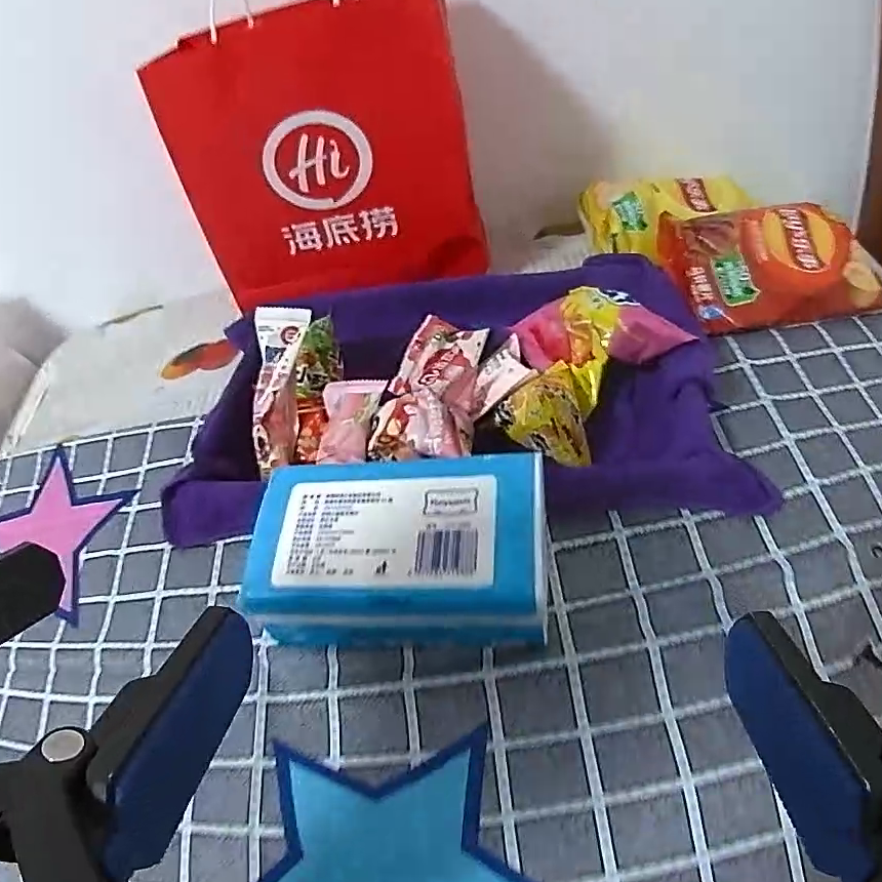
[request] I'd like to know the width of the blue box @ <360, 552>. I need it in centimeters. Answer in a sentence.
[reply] Width-wise, the blue box @ <360, 552> comes in at 10 cm.
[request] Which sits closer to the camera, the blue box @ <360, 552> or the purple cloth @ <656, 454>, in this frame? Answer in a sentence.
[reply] Out of the blue box @ <360, 552> and the purple cloth @ <656, 454>, closest to the camera is the blue box.
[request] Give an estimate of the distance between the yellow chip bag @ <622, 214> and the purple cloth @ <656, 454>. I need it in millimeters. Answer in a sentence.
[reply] In the real scene, the yellow chip bag @ <622, 214> and the purple cloth @ <656, 454> are separated by 250 mm, point to point.
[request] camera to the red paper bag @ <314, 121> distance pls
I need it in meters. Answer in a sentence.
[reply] In this image, the depth of the red paper bag @ <314, 121> is roughly 0.40 m.
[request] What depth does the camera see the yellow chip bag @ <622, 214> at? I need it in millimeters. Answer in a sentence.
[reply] The yellow chip bag @ <622, 214> lies at roughly 513 mm from the camera.
